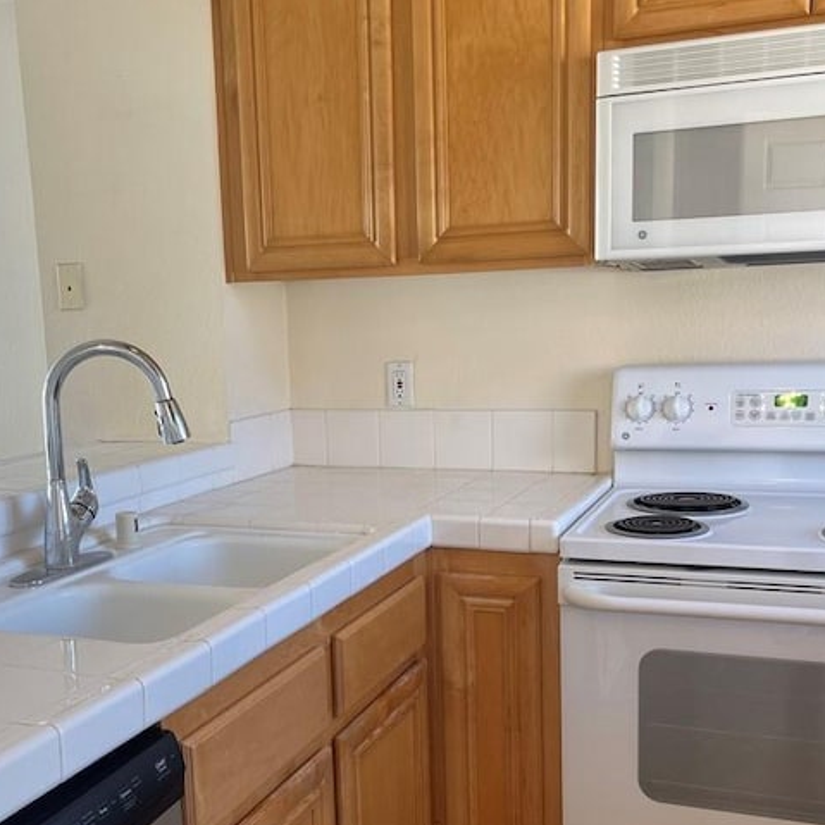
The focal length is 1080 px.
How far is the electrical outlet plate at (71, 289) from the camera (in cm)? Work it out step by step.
Opposite edges: (70, 261), (73, 311)
Actual size ≈ 11.8 cm
Size in pixels = √((73 - 70)² + (311 - 261)²) = 50 px
Distance from the camera = focal length · actual size / size in pixels = 1080 · 11.8 / 50 = 254.9 cm
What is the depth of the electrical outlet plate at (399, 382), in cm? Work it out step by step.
Opposite edges: (399, 361), (400, 409)
Actual size ≈ 11.8 cm
Size in pixels = √((400 - 399)² + (409 - 361)²) = 48 px
Distance from the camera = focal length · actual size / size in pixels = 1080 · 11.8 / 48 = 265.5 cm
